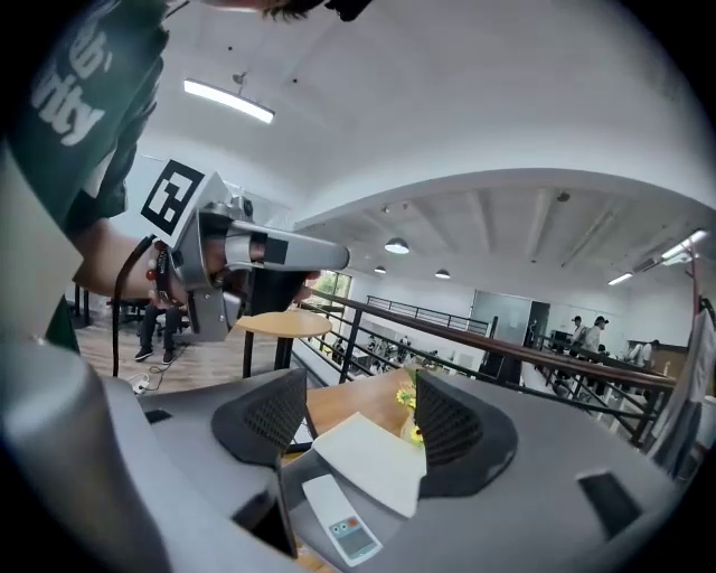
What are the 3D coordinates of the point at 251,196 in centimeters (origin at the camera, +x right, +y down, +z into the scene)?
(-182.5, -152.3, 238.3)

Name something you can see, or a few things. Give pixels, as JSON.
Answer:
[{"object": "remote", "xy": [342, 528]}, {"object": "container", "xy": [294, 492]}]

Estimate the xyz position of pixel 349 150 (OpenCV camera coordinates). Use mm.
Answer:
(-146, -2162, 2264)

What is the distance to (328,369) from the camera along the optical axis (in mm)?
1894

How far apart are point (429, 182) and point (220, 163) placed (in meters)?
3.10

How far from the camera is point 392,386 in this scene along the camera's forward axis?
2.063 ft

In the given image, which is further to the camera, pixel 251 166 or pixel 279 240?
pixel 251 166

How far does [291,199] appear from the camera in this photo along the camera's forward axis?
9.291 feet

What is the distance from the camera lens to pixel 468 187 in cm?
113.0

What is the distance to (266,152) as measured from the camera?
232.5 centimetres

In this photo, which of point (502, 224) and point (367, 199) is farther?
point (502, 224)

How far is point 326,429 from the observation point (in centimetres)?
34.1

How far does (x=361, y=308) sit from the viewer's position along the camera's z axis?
1.60 meters

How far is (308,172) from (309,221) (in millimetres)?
1108

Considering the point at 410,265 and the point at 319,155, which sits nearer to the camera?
the point at 319,155

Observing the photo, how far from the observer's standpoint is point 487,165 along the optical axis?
889mm

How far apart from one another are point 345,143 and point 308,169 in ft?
3.04

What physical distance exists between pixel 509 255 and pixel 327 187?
6123 millimetres
